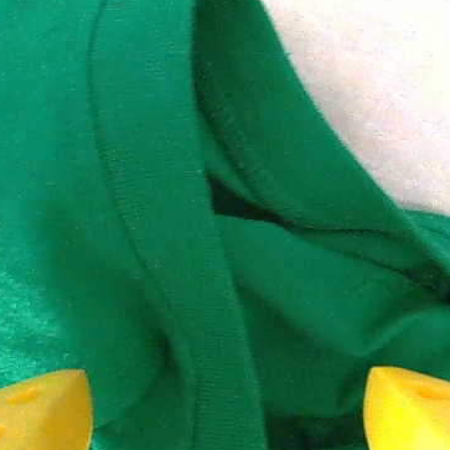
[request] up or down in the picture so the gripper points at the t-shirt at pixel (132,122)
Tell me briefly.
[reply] Go up.
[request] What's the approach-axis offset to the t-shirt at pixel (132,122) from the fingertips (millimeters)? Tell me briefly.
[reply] 15 mm or so.
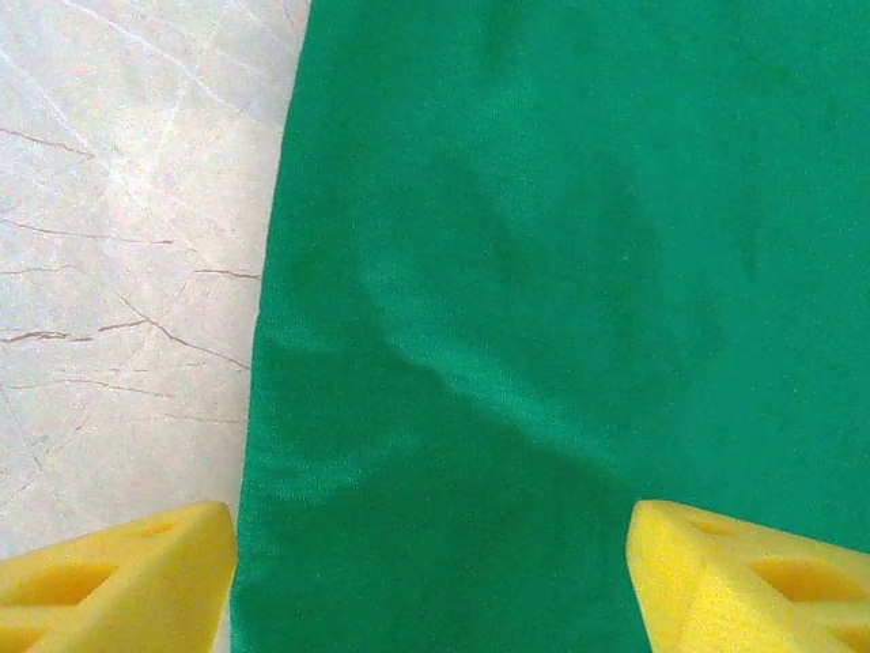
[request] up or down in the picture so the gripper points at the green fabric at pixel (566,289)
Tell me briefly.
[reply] Go up.
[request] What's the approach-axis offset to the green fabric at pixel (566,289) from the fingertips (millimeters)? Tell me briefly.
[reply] 46 mm or so.
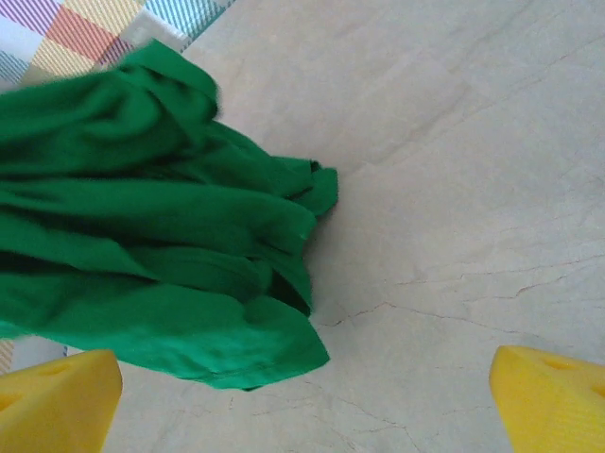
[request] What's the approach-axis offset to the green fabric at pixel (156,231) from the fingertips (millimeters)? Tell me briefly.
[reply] 121 mm or so.
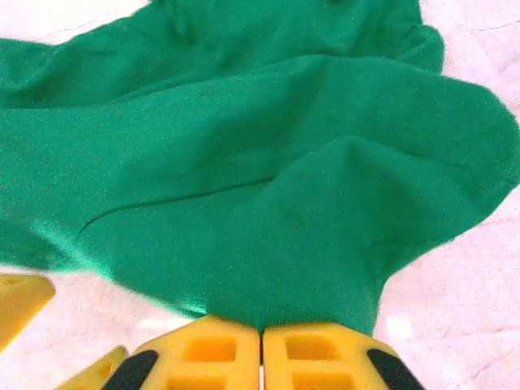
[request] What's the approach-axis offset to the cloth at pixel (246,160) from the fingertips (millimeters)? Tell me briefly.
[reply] 74 mm or so.
